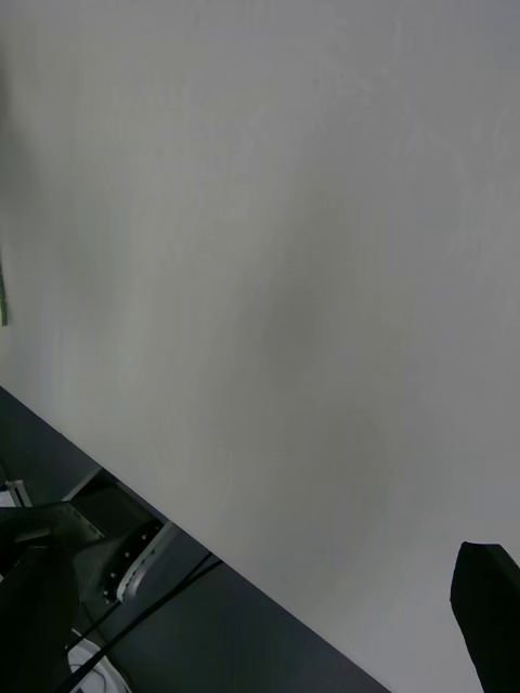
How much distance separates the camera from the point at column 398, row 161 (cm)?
It's about 23.3 centimeters away.
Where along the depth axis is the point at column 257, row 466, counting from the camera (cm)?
The point at column 257, row 466 sits about 34.7 centimeters away.
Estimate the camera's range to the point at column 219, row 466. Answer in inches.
It's about 14.6 inches away.
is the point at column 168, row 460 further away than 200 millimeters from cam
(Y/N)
Y
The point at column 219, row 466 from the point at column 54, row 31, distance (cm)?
roughly 38.2 centimeters
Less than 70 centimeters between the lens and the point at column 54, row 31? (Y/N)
Y
